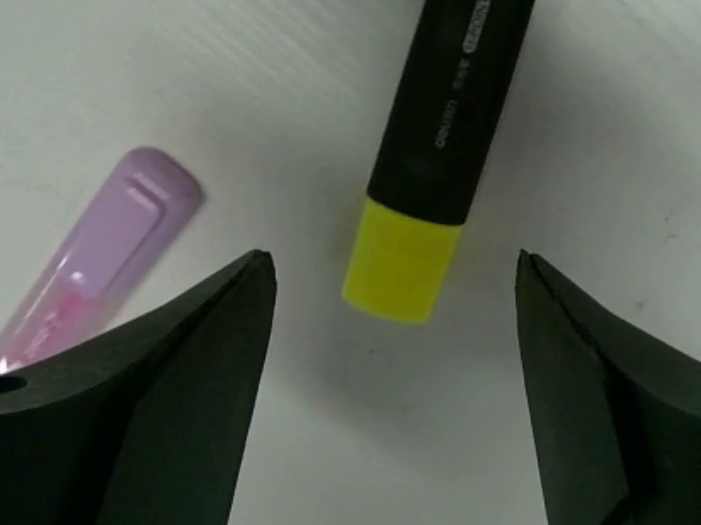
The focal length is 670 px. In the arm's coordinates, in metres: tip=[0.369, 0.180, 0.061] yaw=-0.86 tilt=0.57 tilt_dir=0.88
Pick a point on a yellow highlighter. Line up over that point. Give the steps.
Yellow highlighter: pixel (444, 99)
Where the gripper would land: (409, 225)
Error right in the image: about 0.009 m
Error up in the image: about 0.033 m
Image right, in the arm's axes = (cos(yaw), sin(yaw)) = (cos(-0.86), sin(-0.86)) = (0.652, -0.758)
Image up, in the arm's axes = (-sin(yaw), cos(yaw)) = (0.758, 0.652)
Move = error right * image right + error up * image up = 0.009 * (0.652, -0.758) + 0.033 * (0.758, 0.652) = (0.031, 0.015) m
New position = tip + move = (0.369, 0.180) + (0.031, 0.015) = (0.400, 0.195) m
Distance to move = sqrt(0.031^2 + 0.015^2) = 0.034 m
Already lined up (within 0.02 m)? 0.034 >= 0.02, so no
